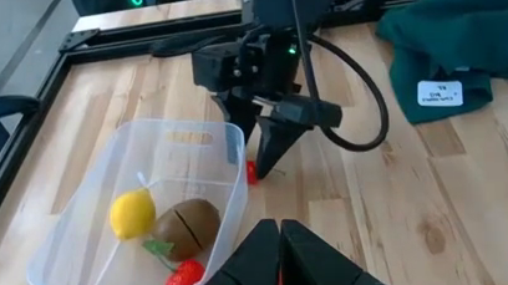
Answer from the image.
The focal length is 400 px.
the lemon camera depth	41.7 cm
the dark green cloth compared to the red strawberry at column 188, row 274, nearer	the red strawberry
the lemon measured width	4.8 cm
